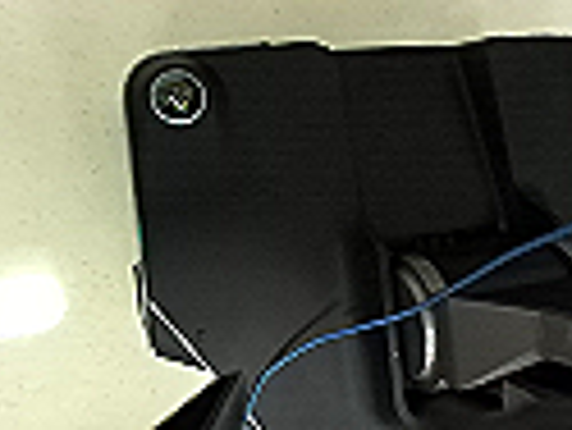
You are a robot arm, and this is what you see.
Where along the depth axis is the surface at (x=25, y=295), counting from the camera? (in inches) Just the number.
26.3
The surface at (x=29, y=308) — depth? (in inches) Just the number.
26.3
Range to the pale speckled floor at (x=25, y=171)? (in inches) Just the number.
26.2
